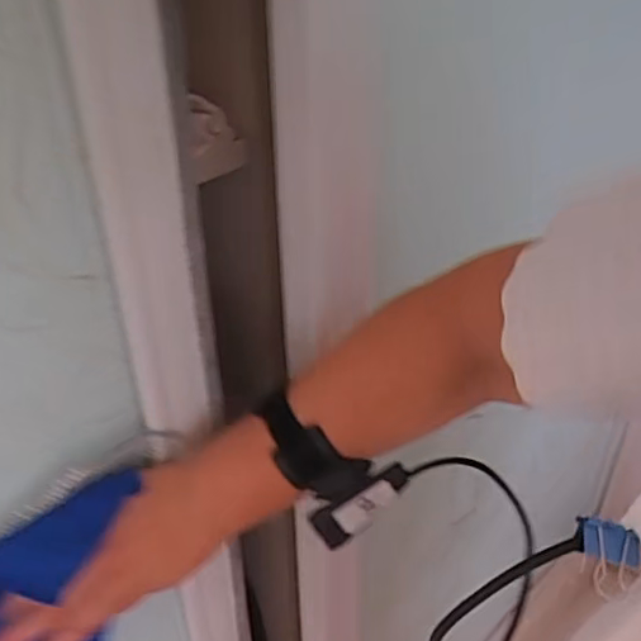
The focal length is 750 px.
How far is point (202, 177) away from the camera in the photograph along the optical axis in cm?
48.1

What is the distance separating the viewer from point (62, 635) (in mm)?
472

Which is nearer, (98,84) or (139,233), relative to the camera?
(98,84)

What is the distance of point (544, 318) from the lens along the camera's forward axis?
1.092 ft

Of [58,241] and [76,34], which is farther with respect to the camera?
[58,241]

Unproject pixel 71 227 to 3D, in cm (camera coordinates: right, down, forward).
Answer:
(-12.8, -4.6, 39.7)

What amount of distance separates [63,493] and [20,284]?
0.424ft

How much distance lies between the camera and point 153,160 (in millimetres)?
412

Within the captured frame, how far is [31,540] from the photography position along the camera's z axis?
431mm

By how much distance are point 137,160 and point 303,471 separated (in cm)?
20.1

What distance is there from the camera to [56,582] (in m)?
0.43

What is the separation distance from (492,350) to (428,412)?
5.3 centimetres

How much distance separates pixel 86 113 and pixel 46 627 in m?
0.31

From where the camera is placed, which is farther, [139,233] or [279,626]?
[279,626]

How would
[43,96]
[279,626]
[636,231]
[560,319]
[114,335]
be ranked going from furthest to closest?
1. [279,626]
2. [114,335]
3. [43,96]
4. [560,319]
5. [636,231]

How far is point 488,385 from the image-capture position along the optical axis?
42.5 centimetres

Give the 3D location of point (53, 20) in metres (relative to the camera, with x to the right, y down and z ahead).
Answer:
(-0.117, -0.130, 0.349)

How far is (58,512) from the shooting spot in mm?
443

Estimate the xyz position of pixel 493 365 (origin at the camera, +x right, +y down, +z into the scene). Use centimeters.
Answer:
(9.5, 2.6, 41.3)

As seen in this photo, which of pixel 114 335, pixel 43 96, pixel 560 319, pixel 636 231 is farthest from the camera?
pixel 114 335

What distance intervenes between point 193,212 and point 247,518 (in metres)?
0.19

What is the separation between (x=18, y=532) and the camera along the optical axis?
1.413ft

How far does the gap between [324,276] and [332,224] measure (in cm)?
4.7
